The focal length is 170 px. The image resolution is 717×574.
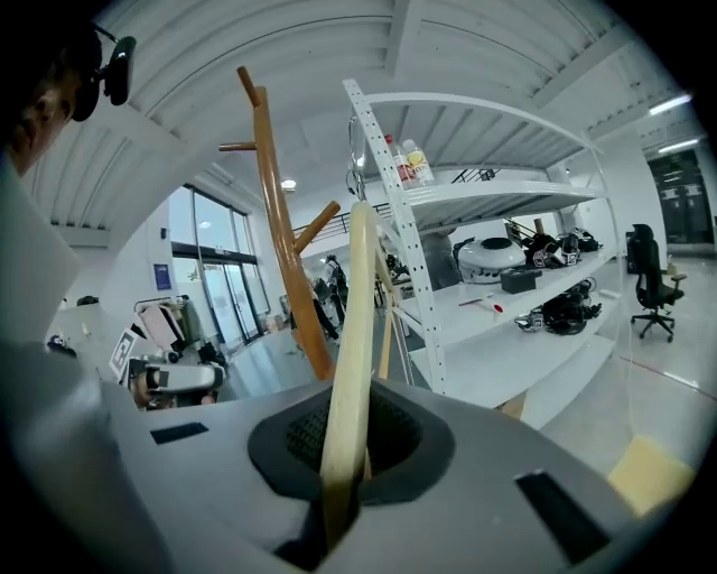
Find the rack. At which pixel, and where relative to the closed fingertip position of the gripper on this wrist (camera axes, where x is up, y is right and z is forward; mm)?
(281,225), offset (143, -100, 106)

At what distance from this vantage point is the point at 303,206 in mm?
5104

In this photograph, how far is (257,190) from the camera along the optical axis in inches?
171.56

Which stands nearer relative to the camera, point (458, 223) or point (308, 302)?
point (308, 302)

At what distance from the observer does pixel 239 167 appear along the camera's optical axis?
322.8 centimetres

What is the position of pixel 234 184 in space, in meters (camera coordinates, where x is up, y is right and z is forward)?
(2.896, -3.380, 3.503)

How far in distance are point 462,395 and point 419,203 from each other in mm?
757

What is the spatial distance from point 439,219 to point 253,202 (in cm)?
593.6

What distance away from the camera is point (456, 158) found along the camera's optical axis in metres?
0.868

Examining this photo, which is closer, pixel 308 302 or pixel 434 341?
pixel 308 302

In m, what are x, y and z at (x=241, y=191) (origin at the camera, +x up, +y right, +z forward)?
(2.885, -3.401, 3.859)

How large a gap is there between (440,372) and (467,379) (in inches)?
14.06

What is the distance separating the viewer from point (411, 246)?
44.0cm

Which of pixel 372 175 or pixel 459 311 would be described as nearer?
pixel 459 311

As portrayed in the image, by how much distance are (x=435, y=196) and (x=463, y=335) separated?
41.7 centimetres

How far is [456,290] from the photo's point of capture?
0.874 m

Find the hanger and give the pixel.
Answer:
(353,338)

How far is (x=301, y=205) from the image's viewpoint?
5104mm

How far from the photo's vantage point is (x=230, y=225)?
4.112 meters
